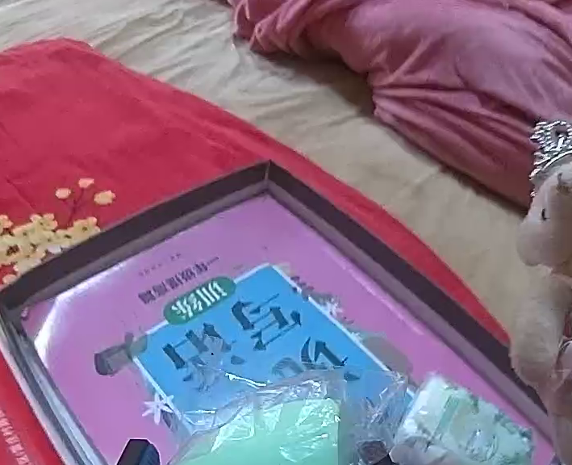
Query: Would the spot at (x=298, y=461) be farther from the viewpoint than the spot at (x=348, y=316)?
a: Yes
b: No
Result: b
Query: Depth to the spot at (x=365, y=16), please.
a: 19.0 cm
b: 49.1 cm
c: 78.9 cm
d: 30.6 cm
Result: b
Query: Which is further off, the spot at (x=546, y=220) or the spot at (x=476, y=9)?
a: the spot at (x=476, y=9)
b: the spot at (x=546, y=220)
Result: a
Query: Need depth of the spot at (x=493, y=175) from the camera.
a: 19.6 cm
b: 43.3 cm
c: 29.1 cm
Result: b
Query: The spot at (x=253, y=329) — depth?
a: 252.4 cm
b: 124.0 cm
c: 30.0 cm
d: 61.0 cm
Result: c
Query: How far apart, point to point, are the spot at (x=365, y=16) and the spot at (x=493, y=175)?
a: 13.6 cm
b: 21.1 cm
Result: b
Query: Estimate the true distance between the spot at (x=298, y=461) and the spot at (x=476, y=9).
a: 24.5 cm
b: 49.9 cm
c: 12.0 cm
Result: b
